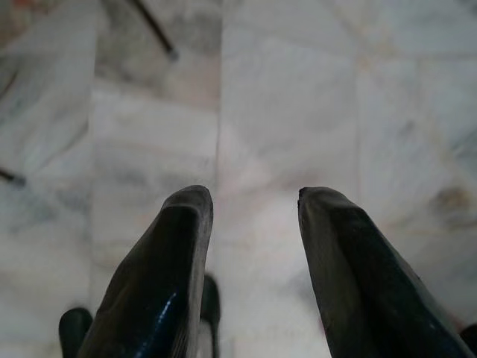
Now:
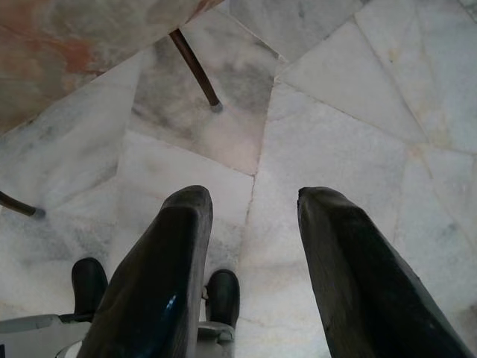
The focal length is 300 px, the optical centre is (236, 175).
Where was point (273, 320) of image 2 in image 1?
[258, 239]
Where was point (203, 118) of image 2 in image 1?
[163, 67]
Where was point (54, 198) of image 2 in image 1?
[32, 165]
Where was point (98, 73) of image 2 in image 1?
[43, 7]
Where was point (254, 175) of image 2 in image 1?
[218, 111]
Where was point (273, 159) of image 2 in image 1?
[234, 93]
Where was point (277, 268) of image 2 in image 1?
[254, 190]
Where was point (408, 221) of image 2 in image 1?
[369, 127]
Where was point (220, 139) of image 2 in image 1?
[181, 83]
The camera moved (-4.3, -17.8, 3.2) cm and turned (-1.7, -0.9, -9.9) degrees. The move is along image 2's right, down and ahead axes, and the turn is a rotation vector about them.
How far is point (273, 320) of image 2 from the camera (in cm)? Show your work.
Same point in image 1: (258, 239)
Lens distortion: small
Corrected for the turn = (258, 239) rotated by (1.7, 0.9, 9.9) degrees = (252, 233)
Shift in y = 233 - 320 = -87 px
Pixels from centre = 233 - 175 = 58 px
Depth = (focal length * move down - pixels from centre * move ahead) / shift = (300 * (-17.8) - 58 * 3.2) / (-87) = (-5340 - 185.6) / (-87) = -5525.6 / (-87) = 63.5 cm
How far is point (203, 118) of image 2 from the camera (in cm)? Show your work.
Same point in image 1: (163, 67)
Lens distortion: small
Corrected for the turn = (163, 67) rotated by (1.7, 0.9, 9.9) degrees = (188, 47)
Shift in y = 47 - 118 = -71 px
Pixels from centre = 47 - 175 = -128 px
Depth = (focal length * move down - pixels from centre * move ahead) / shift = (300 * (-17.8) - (-128) * 3.2) / (-71) = (-5340 - (-409.6)) / (-71) = -4930.4 / (-71) = 69.4 cm
